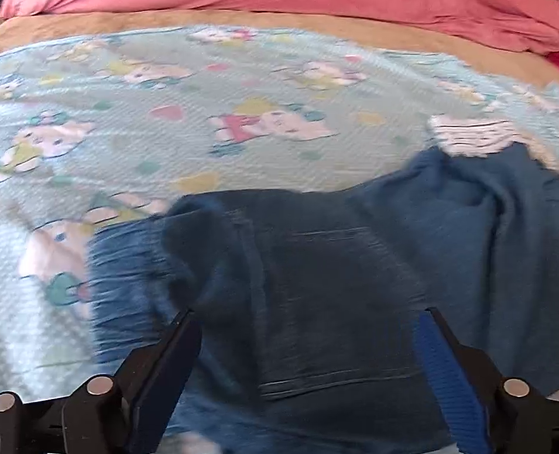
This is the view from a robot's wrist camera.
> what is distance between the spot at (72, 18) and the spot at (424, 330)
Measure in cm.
Straight-line distance, the spot at (72, 18) to the spot at (424, 330): 84.4 centimeters.
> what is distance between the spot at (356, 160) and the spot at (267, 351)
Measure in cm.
Straight-line distance, the spot at (356, 160) to the spot at (267, 351): 22.5 centimeters.
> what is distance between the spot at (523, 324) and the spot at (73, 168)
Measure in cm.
Straight-line distance, the spot at (523, 324) to the spot at (73, 168): 37.9 centimeters.
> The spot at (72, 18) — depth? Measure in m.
The estimated depth of the spot at (72, 18) from the camera is 0.587 meters.
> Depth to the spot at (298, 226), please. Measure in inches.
The z-distance from the camera to the spot at (298, 226) is 9.1 inches.
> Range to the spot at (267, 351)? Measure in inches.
The estimated depth of the spot at (267, 351) from the camera is 6.0 inches.
